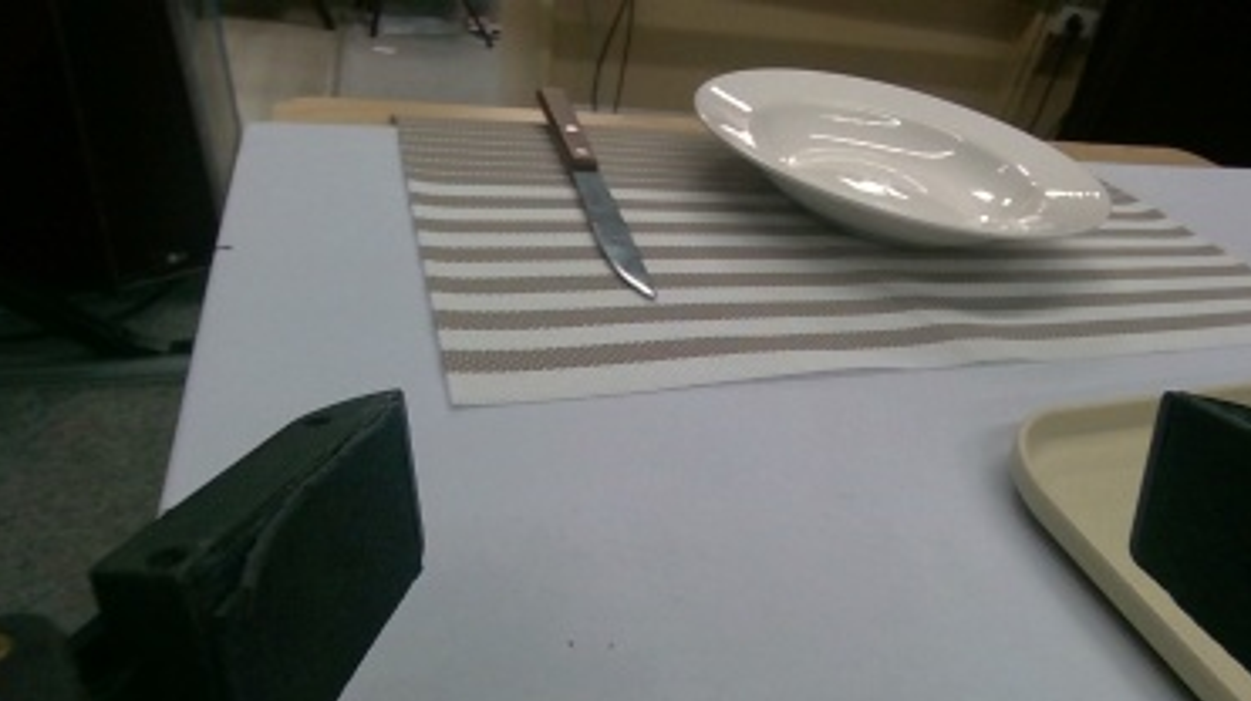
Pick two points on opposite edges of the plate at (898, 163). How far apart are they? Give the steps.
Real size ≈ 19.7 cm
Opposite edges: (700, 115), (1103, 216)
Size in pixels = √((1103 − 700)² + (216 − 115)²) = 415 px
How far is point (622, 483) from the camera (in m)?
0.20
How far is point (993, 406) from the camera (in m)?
0.26
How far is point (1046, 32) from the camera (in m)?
1.74
